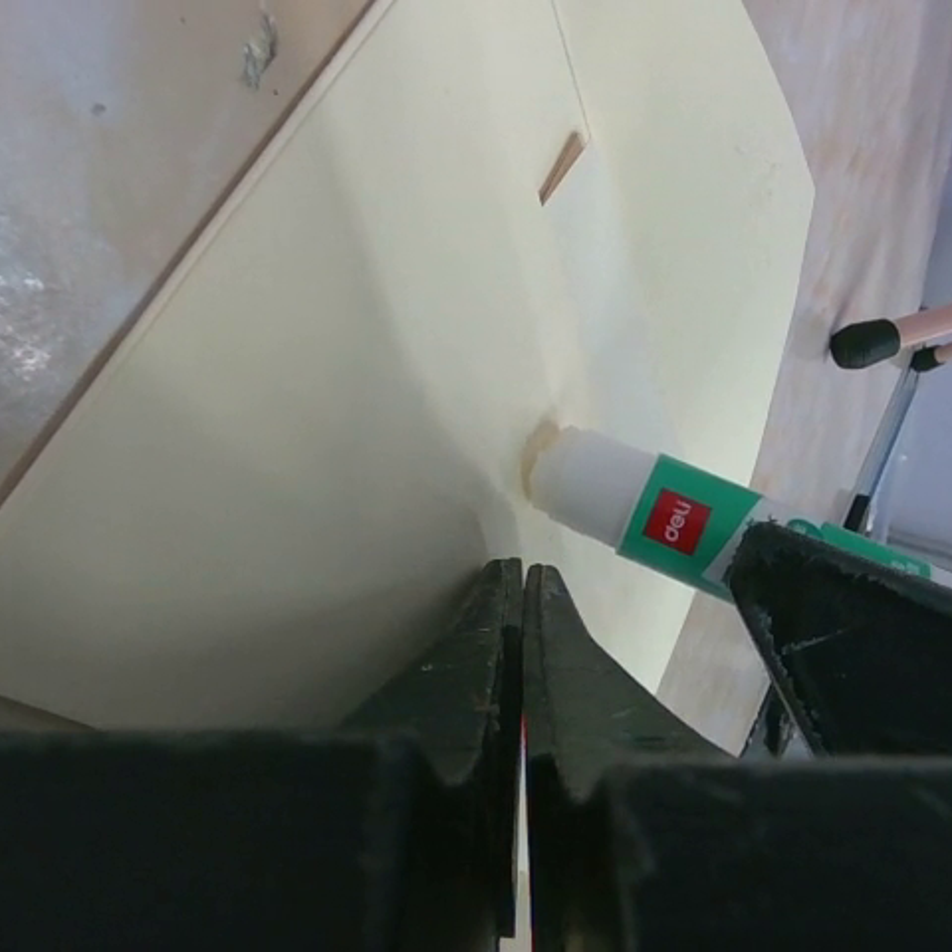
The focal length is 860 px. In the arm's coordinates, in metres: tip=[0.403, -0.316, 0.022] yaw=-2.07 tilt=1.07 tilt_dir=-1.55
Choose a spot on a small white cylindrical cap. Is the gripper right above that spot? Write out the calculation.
Small white cylindrical cap: pixel (588, 475)
Spot straight below the gripper: (517, 587)
Offset right in the image ≈ 0.011 m
Offset up in the image ≈ 0.019 m
Image right, in the arm's axes = (cos(yaw), sin(yaw)) = (cos(-2.07), sin(-2.07)) = (-0.479, -0.878)
Image up, in the arm's axes = (-sin(yaw), cos(yaw)) = (0.878, -0.479)
Move = offset right * image right + offset up * image up = 0.011 * (-0.479, -0.878) + 0.019 * (0.878, -0.479) = (0.011, -0.019) m
Target = tip + move = (0.403, -0.316) + (0.011, -0.019) = (0.414, -0.335) m
Distance to move = sqrt(0.011^2 + (-0.019)^2) = 0.022 m
Lined up (within 0.02 m)? 0.022 >= 0.02, so no
